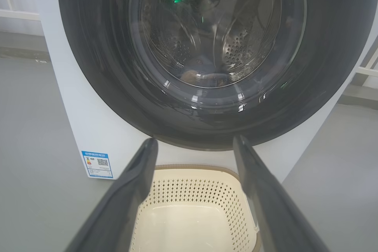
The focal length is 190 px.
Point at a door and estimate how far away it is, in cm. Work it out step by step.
Pixel: (100, 69)
Edges: (76, 61), (356, 61)
Apparent span = 356 − 76 = 280 px
True span ≈ 44.1 cm
Distance = focal length × true span / apparent span = 190 × 44.1 / 280 = 29.9 cm
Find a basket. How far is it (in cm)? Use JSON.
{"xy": [191, 172], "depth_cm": 47.5}
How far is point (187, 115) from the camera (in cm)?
37.5
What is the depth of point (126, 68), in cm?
32.3
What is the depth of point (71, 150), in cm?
59.7
